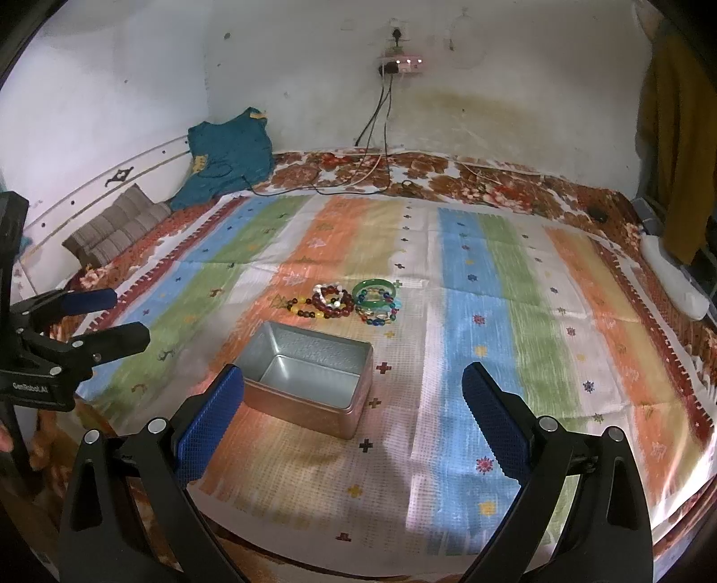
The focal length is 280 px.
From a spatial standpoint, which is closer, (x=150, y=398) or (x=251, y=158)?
(x=150, y=398)

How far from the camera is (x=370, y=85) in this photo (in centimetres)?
86.2

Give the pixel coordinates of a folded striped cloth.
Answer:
[117,224]

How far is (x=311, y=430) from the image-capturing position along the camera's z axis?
11.03 inches

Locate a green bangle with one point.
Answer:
(373, 292)

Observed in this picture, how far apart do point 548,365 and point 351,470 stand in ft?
1.035

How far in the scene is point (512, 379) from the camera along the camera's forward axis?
0.322 metres

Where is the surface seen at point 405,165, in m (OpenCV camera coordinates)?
(0.180, -0.478, 0.944)

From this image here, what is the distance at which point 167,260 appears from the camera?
22.35 inches

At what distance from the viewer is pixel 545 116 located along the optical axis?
72.2cm

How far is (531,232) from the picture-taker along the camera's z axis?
64.5 cm

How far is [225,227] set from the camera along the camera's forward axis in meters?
0.678

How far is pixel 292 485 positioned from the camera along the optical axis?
0.217 m

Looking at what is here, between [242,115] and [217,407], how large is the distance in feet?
4.468

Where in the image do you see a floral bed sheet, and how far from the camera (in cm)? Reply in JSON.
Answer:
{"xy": [493, 184], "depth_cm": 83.8}

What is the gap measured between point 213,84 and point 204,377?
1.427 metres

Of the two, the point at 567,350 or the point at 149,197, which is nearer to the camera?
the point at 567,350

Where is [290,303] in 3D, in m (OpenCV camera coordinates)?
(-0.112, 0.017, 0.448)

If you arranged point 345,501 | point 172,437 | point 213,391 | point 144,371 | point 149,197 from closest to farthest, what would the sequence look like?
point 172,437 < point 213,391 < point 345,501 < point 144,371 < point 149,197

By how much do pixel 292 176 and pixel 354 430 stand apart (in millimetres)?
927
